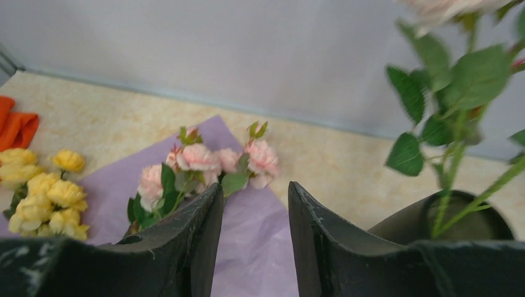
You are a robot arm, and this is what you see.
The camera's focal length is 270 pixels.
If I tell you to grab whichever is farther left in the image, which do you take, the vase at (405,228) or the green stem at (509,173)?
The vase
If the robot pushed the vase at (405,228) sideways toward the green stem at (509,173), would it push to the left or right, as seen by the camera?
Right
